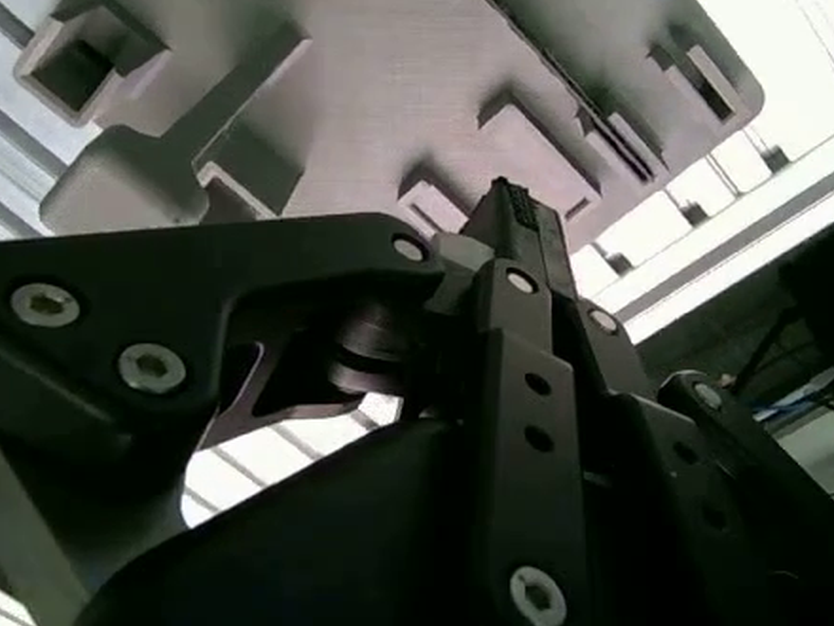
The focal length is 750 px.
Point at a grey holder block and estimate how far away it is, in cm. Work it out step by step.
Pixel: (91, 59)
Endpoints: (51, 107), (129, 15)
Apparent size = sqrt((129 - 51)^2 + (107 - 15)^2) = 121 px
Real size ≈ 4.6 cm
Depth = focal length * real size / apparent size = 750 * 4.6 / 121 = 28.5 cm
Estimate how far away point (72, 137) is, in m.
0.321
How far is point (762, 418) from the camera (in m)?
1.179
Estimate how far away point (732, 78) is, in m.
0.287
